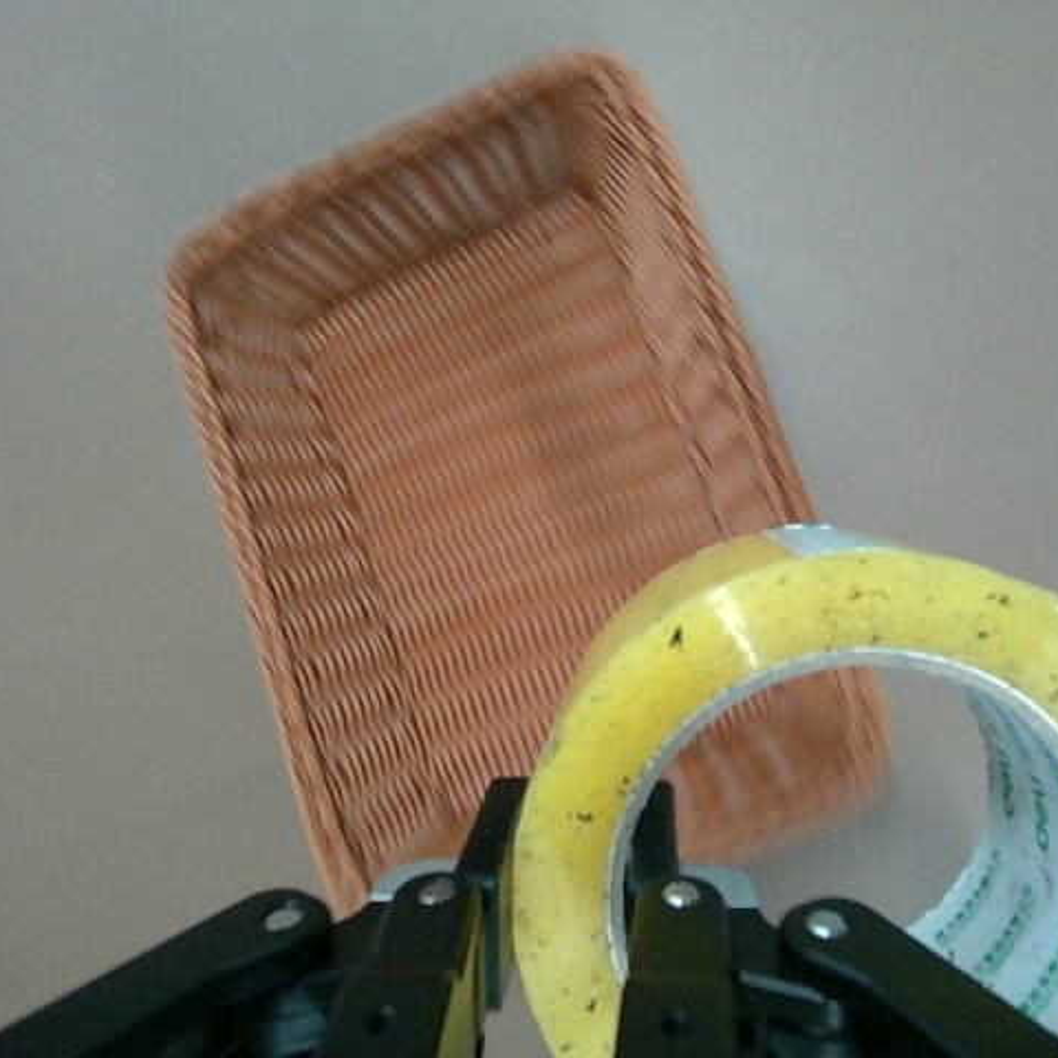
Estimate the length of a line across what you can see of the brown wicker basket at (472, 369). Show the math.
Actual size ≈ 24.5 cm
Opposite edges: (238, 567), (756, 365)
Apparent size = √((756 - 238)² + (567 - 365)²) = 556 px
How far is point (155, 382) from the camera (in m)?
0.468
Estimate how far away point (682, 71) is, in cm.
43.2
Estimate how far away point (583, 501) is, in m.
0.416
